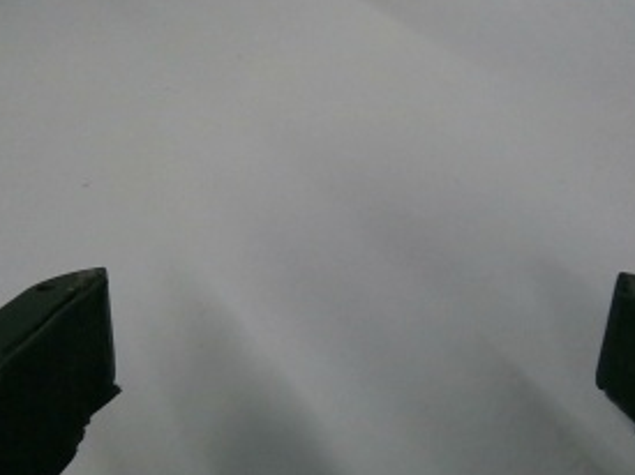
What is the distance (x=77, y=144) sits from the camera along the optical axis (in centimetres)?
17.3

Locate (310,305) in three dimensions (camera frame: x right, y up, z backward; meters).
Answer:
(-0.002, -0.018, -0.129)

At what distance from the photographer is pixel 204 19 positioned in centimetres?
20.6

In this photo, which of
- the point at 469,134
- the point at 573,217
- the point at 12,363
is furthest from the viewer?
the point at 469,134

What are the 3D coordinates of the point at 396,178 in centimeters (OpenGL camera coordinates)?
(2.3, 1.7, -14.8)

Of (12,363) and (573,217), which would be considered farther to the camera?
(573,217)

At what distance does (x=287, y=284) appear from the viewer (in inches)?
5.24

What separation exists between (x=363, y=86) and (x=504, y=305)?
0.09m

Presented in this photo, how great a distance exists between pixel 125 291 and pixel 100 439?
0.129 feet

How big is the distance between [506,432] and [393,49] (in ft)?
0.43

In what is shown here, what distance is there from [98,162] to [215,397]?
0.09 metres

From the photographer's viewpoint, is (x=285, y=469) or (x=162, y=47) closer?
(x=285, y=469)

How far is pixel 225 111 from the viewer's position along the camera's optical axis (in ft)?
0.57

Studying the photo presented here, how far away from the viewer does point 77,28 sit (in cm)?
21.4

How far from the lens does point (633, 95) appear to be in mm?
156

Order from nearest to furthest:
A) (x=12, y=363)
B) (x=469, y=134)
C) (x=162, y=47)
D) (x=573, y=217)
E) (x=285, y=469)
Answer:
(x=12, y=363)
(x=285, y=469)
(x=573, y=217)
(x=469, y=134)
(x=162, y=47)

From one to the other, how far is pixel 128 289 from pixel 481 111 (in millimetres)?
119

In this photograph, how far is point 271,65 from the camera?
0.18 m

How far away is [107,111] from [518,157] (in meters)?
0.14

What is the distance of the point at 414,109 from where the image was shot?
0.536ft

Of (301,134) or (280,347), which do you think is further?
(301,134)

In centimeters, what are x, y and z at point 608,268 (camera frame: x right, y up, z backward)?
(7.2, -0.8, -12.5)

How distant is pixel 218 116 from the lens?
0.566 feet
